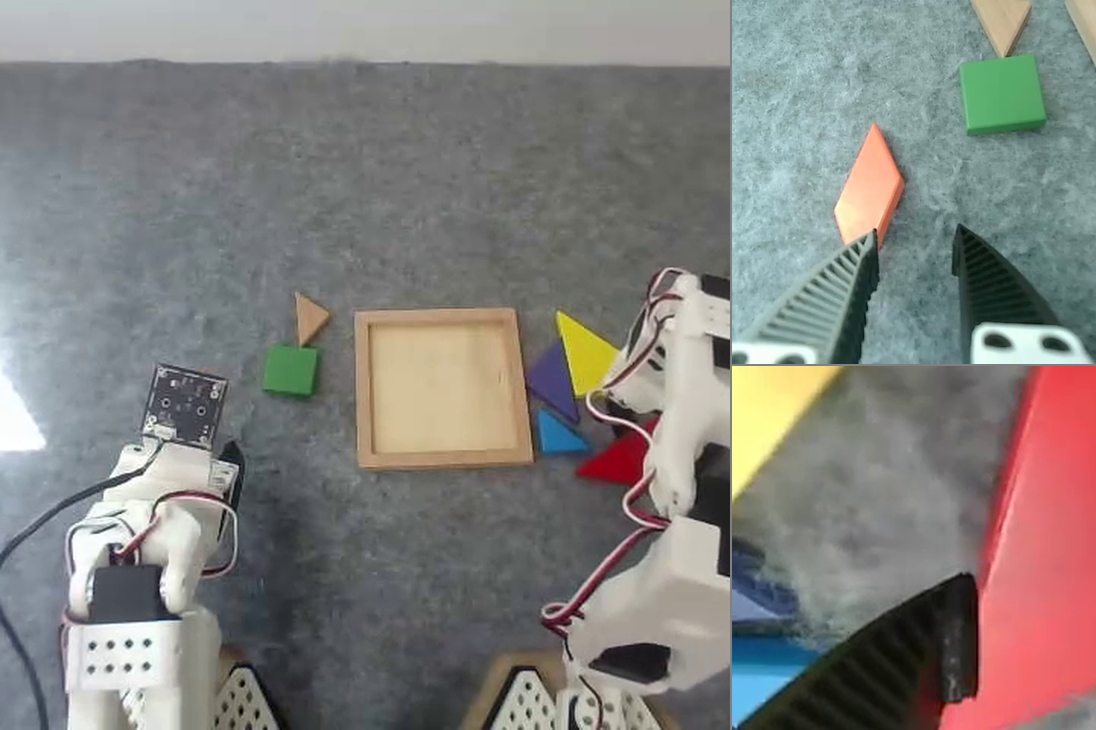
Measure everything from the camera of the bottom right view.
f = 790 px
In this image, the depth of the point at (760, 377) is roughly 12.4 centimetres.
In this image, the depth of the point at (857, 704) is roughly 10.5 centimetres.
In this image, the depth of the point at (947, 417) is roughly 12.9 centimetres.
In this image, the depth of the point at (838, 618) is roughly 15.6 centimetres.
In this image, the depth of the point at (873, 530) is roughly 14.4 centimetres.
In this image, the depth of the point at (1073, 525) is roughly 13.4 centimetres.
